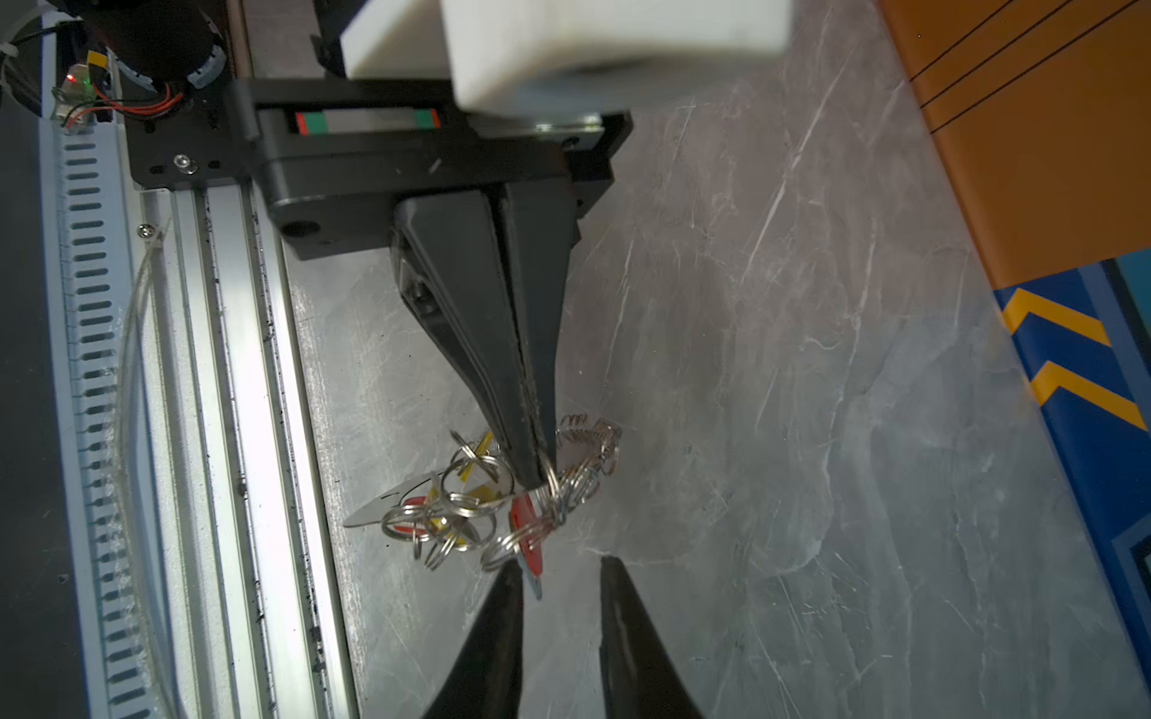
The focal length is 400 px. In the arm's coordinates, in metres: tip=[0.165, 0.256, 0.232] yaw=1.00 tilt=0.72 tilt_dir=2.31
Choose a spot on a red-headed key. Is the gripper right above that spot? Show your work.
Red-headed key: at (526, 531)
Spot straight below the gripper: (536, 548)
Error right in the image ≈ -0.003 m
Error up in the image ≈ 0.005 m
Image right, in the arm's axes = (cos(yaw), sin(yaw)) = (cos(1.00), sin(1.00)) = (0.540, 0.841)
Image up, in the arm's axes = (-sin(yaw), cos(yaw)) = (-0.841, 0.540)
Move = error right · image right + error up · image up = -0.003 · (0.540, 0.841) + 0.005 · (-0.841, 0.540) = (-0.006, 0.000) m
New position = tip + move = (0.165, 0.256) + (-0.006, 0.000) = (0.159, 0.256) m
Length of the move = √((-0.006)² + 0.000²) = 0.006 m
Lined up (within 0.02 m)? 0.006 < 0.02, so yes
